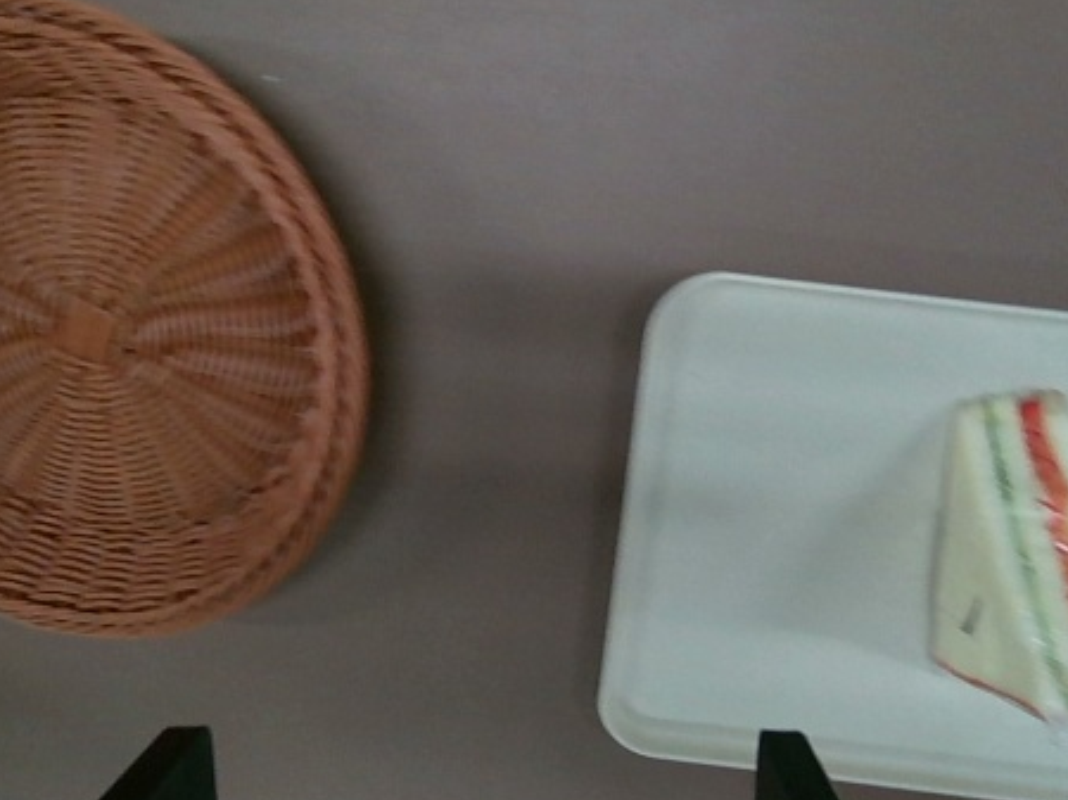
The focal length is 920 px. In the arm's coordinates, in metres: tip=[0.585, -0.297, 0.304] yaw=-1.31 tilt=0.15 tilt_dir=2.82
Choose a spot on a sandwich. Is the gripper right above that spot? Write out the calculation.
Sandwich: pixel (1031, 563)
Spot straight below the gripper: (585, 373)
Offset right in the picture ≈ 0.197 m
Offset up in the picture ≈ -0.069 m
Picture right, in the arm's axes = (cos(yaw), sin(yaw)) = (cos(-1.31), sin(-1.31)) = (0.258, -0.966)
Picture up, in the arm's axes = (-sin(yaw), cos(yaw)) = (0.966, 0.258)
Move = offset right × picture right + offset up × picture up = 0.197 × (0.258, -0.966) + (-0.069) × (0.966, 0.258) = (-0.016, -0.208) m
Target = tip + move = (0.585, -0.297) + (-0.016, -0.208) = (0.569, -0.505) m
Length of the move = √((-0.016)² + (-0.208)²) = 0.209 m
Lined up (within 0.02 m)? 0.209 ≥ 0.02, so no
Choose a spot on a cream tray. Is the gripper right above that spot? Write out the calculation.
Cream tray: pixel (793, 480)
Spot straight below the gripper: (585, 373)
Offset right in the picture ≈ 0.103 m
Offset up in the picture ≈ -0.052 m
Picture right, in the arm's axes = (cos(yaw), sin(yaw)) = (cos(-1.31), sin(-1.31)) = (0.258, -0.966)
Picture up, in the arm's axes = (-sin(yaw), cos(yaw)) = (0.966, 0.258)
Move = offset right × picture right + offset up × picture up = 0.103 × (0.258, -0.966) + (-0.052) × (0.966, 0.258) = (-0.024, -0.113) m
Target = tip + move = (0.585, -0.297) + (-0.024, -0.113) = (0.561, -0.410) m
Length of the move = √((-0.024)² + (-0.113)²) = 0.116 m
Lined up (within 0.02 m)? 0.116 ≥ 0.02, so no
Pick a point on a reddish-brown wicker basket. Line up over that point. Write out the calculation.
Reddish-brown wicker basket: pixel (58, 314)
Spot straight below the gripper: (585, 373)
Offset right in the picture ≈ -0.258 m
Offset up in the picture ≈ 0.031 m
Picture right, in the arm's axes = (cos(yaw), sin(yaw)) = (cos(-1.31), sin(-1.31)) = (0.258, -0.966)
Picture up, in the arm's axes = (-sin(yaw), cos(yaw)) = (0.966, 0.258)
Move = offset right × picture right + offset up × picture up = -0.258 × (0.258, -0.966) + 0.031 × (0.966, 0.258) = (-0.037, 0.257) m
Target = tip + move = (0.585, -0.297) + (-0.037, 0.257) = (0.548, -0.040) m
Length of the move = √((-0.037)² + 0.257²) = 0.260 m
Lined up already (within 0.02 m)? 0.260 ≥ 0.02, so no
